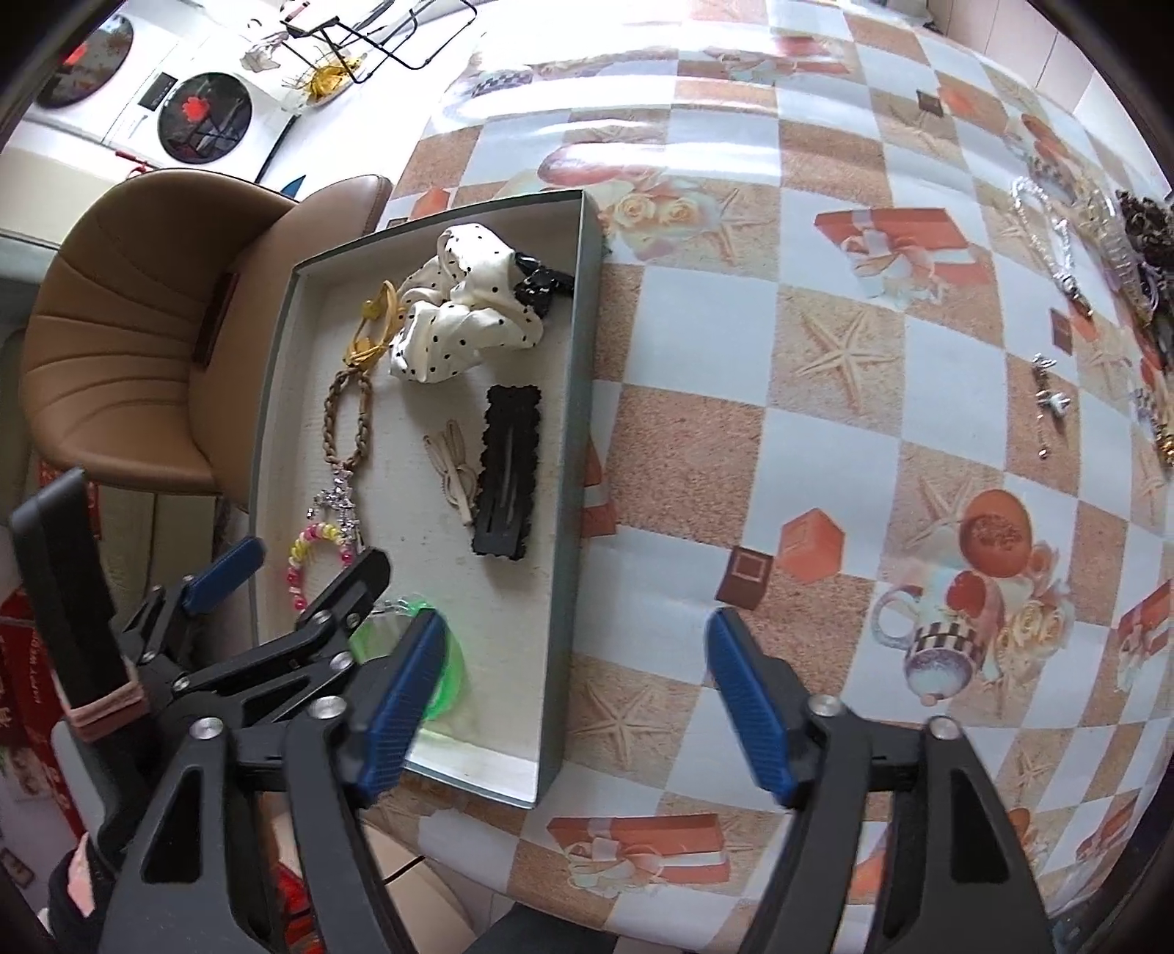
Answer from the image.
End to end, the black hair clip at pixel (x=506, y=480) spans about 7.9 cm.
